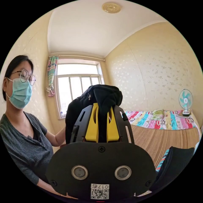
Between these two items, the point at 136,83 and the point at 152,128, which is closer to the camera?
the point at 152,128

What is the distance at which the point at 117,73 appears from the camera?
209.1cm

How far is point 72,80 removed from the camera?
79.94 inches

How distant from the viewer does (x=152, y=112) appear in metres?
1.181

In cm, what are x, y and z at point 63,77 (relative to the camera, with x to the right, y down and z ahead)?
(-147.9, -100.4, 184.4)

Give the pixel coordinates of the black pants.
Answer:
(105,95)

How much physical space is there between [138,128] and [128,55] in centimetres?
214.5

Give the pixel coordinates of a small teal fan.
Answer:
(186,101)

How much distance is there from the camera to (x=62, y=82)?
1822mm

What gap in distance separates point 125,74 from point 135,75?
0.412 meters

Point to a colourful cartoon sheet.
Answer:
[160,121]

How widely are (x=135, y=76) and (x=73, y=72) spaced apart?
230.1cm

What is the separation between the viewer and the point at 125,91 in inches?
76.96

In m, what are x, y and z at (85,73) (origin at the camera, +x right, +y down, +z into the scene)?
(-0.713, -1.333, 2.328)

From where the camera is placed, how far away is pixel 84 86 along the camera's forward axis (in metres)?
2.248

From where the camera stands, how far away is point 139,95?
152.6cm

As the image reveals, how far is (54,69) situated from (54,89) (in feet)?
2.208

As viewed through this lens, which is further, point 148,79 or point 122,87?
point 122,87

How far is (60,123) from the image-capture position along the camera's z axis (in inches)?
63.71

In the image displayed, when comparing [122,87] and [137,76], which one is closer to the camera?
[137,76]
